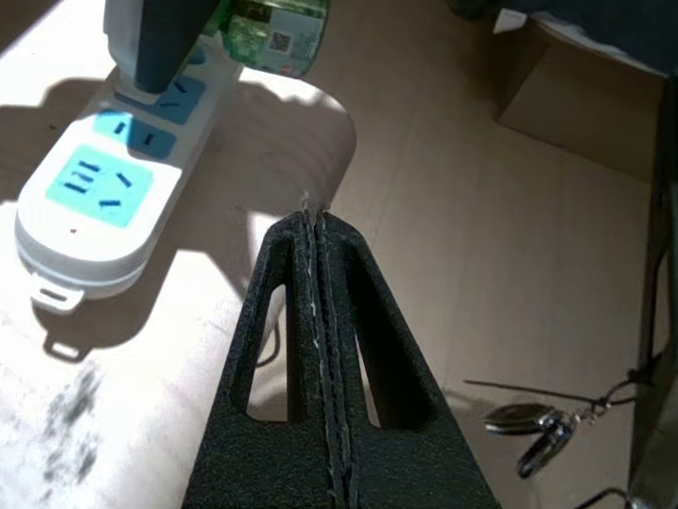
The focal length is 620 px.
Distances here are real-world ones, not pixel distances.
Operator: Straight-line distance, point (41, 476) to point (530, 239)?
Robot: 1.26 m.
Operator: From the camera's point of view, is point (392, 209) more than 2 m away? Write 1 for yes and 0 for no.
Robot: 0
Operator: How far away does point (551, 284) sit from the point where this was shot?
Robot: 1.33 m.
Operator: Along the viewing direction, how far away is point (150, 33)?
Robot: 0.23 m.
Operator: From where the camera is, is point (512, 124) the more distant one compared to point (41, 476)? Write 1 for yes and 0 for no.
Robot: 1
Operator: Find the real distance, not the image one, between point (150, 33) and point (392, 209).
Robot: 1.08 m.
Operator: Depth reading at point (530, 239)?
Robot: 1.39 m.
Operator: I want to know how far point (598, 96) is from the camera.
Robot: 1.40 m.
